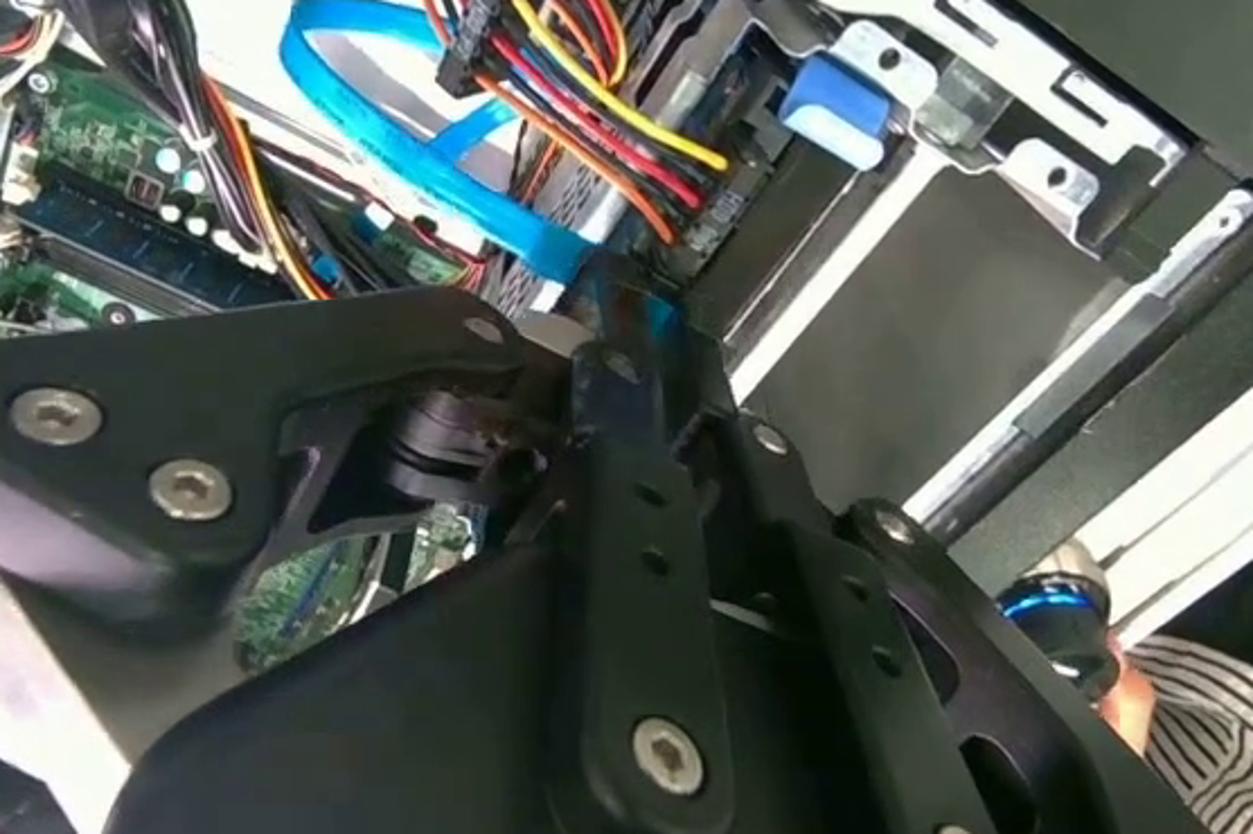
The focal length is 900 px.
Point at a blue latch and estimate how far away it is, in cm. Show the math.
Position in the image: (837, 104)
Edges: (794, 84), (884, 136)
Size in the image = √((884 − 794)² + (136 − 84)²) = 104 px
Real size ≈ 1.7 cm
Distance = focal length × real size / size in the image = 900 × 1.7 / 104 = 14.7 cm
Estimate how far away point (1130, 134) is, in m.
0.129
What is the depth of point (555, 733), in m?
0.066
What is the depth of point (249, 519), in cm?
7.0
